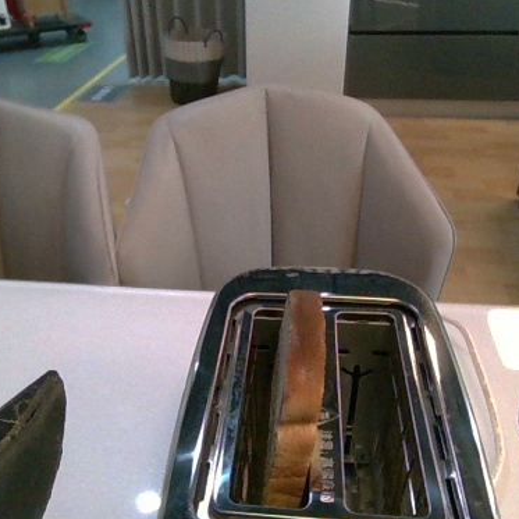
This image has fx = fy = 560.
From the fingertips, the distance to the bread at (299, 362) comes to 17.0 cm.
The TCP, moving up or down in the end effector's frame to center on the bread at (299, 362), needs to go 10.3 cm down.
